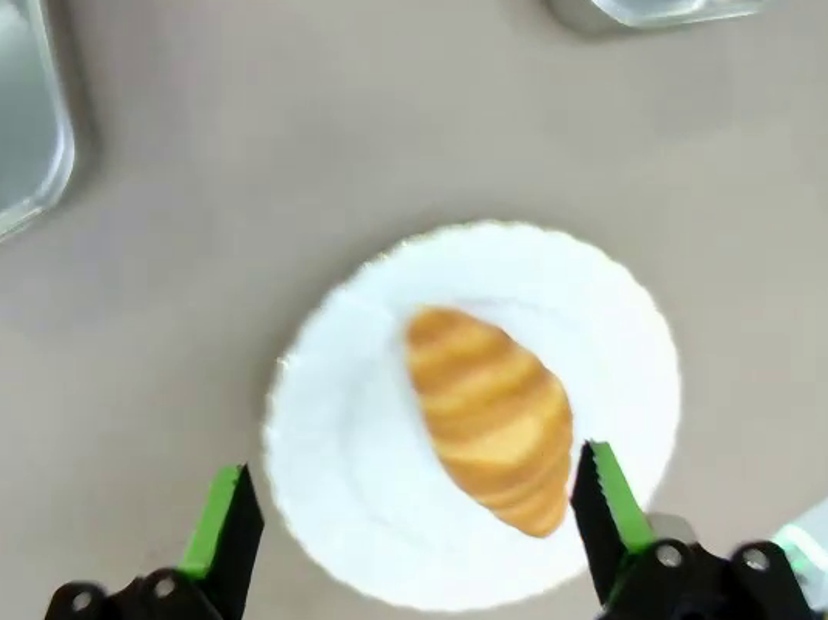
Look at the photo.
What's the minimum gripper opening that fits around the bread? The bread has a width of 6.8 cm.
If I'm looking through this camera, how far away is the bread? Seen from the camera, the bread lies at a depth of 24.1 cm.
